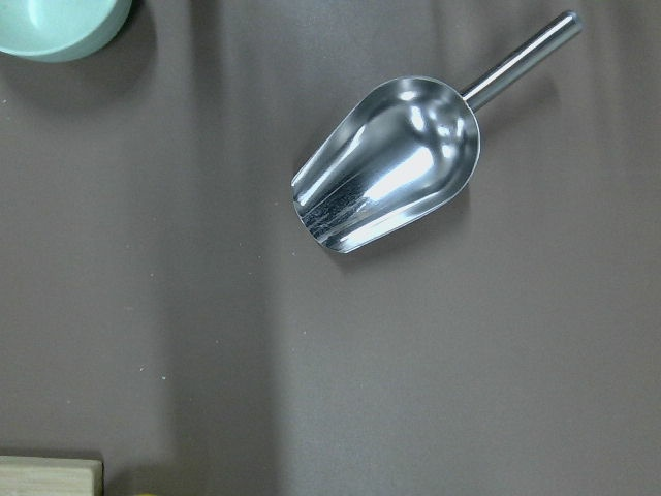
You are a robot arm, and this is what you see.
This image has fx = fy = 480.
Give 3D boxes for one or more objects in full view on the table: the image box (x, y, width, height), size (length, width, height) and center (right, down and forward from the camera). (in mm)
1. metal scoop: [291, 11, 292, 242]; [231, 93, 51]; [77, -85, 354] mm

